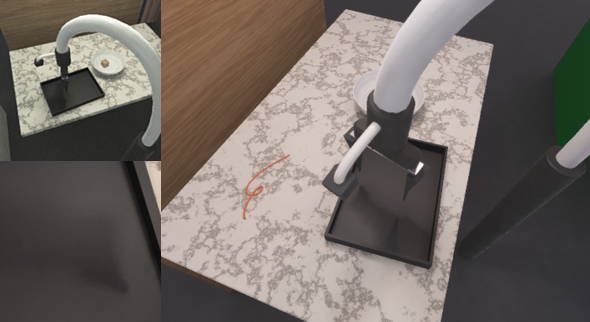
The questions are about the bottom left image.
Depth of the tray at (22, 251) from the viewer?
Answer:
about 19.9 cm
Pixel (123, 189): less than 40 cm from camera? Answer yes or no.
Answer:
yes
Taking depth into account, what's the distance between pixel (144, 231) and the tray at (22, 251)?
Answer:
about 8.1 cm
How far does pixel (158, 224) sit from pixel (108, 184)?
Answer:
about 4.0 cm
